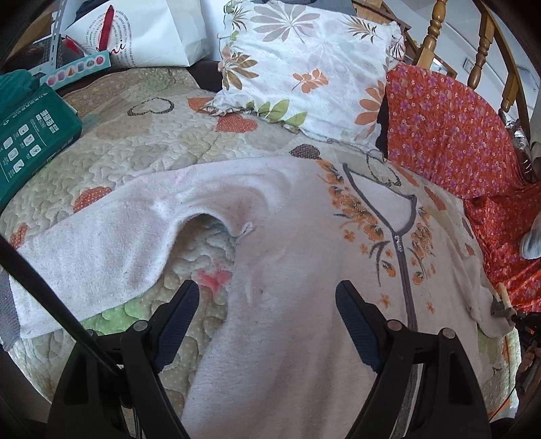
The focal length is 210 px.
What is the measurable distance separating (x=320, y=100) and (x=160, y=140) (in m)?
0.33

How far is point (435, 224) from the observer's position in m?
0.35

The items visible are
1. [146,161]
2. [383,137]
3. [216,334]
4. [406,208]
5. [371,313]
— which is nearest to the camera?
[371,313]

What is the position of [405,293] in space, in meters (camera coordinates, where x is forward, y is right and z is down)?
(0.212, 0.175, 0.085)

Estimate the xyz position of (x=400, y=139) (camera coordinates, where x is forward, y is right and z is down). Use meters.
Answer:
(0.485, 0.392, -0.256)

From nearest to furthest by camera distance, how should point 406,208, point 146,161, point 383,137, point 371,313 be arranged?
point 371,313
point 146,161
point 406,208
point 383,137

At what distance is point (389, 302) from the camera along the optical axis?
0.20m

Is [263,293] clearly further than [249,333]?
Yes

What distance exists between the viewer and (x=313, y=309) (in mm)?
180

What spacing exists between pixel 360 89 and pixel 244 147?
302 millimetres

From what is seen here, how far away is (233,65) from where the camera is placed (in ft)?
1.23

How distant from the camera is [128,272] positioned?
14.9 centimetres

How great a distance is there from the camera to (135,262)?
0.517 ft

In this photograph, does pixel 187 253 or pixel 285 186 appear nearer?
pixel 187 253

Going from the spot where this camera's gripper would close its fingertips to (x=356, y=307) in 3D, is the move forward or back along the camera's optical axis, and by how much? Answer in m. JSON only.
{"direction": "back", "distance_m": 0.046}

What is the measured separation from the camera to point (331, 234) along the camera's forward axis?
254 millimetres

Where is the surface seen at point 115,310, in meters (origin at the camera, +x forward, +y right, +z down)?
(0.125, -0.123, 0.068)

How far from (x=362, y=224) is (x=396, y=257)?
0.228ft

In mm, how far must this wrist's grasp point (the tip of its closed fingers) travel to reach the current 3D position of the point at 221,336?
63

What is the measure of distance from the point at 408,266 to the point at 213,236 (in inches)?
10.23

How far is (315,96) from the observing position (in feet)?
1.23

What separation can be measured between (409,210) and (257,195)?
29.5 centimetres

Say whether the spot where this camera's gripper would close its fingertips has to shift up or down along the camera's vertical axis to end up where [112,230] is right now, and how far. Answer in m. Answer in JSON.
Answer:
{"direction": "up", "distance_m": 0.031}

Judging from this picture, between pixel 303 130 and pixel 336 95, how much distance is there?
115 millimetres

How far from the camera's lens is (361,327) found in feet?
0.25

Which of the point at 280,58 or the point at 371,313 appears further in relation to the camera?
the point at 280,58

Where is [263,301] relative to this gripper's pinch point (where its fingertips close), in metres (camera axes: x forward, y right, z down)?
(0.044, -0.003, 0.031)
